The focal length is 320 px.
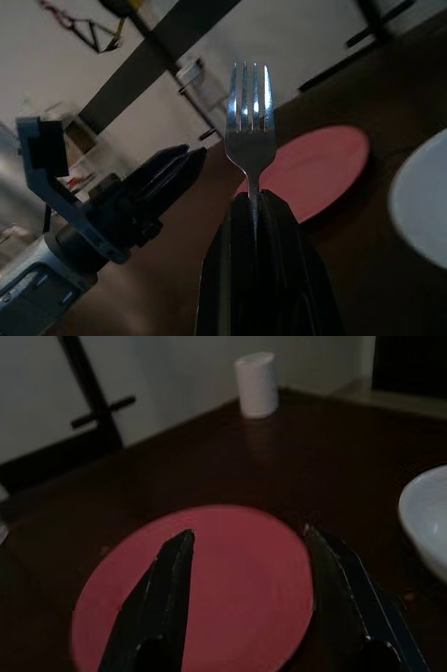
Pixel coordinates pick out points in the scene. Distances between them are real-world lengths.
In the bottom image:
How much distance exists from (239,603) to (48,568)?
0.24 metres

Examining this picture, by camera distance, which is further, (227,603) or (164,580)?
(227,603)

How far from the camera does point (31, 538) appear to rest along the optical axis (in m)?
0.42

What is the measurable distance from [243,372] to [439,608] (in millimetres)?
457

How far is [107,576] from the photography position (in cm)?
31.8

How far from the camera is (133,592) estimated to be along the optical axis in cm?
7.9

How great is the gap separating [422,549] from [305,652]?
0.391 ft

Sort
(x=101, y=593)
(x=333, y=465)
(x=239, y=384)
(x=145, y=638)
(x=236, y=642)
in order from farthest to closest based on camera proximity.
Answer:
(x=239, y=384)
(x=333, y=465)
(x=101, y=593)
(x=236, y=642)
(x=145, y=638)

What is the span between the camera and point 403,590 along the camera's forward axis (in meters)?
0.26

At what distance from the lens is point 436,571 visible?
247 mm

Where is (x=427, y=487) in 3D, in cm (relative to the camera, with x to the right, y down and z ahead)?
(18.9, -1.5, 29.3)

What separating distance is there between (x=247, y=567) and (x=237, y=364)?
40.0 cm

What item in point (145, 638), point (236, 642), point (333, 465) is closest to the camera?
point (145, 638)

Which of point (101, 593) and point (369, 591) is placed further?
point (101, 593)

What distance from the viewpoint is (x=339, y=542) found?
0.297ft

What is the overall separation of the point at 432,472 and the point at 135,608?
314 mm

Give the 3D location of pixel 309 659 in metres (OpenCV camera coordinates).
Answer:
(0.061, 0.112, 0.230)

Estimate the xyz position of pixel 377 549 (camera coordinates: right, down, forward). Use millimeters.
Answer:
(144, 42, 296)

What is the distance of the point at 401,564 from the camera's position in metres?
0.28

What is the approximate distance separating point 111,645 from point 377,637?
57mm

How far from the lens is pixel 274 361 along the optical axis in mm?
550

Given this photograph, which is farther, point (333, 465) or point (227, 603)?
point (333, 465)

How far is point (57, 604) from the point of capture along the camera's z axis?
321mm
